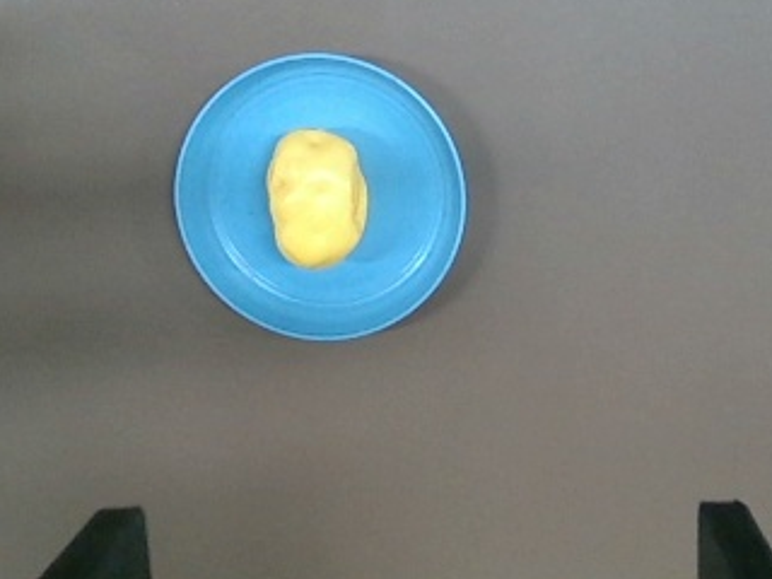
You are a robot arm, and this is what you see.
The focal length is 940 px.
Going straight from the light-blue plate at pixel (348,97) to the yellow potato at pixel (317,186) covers 0.071 m.
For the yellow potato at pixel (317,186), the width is 0.062 m.
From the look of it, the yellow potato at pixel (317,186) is 0.597 m from the camera.
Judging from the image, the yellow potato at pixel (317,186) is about 0.091 m long.
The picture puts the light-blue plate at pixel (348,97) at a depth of 0.632 m.
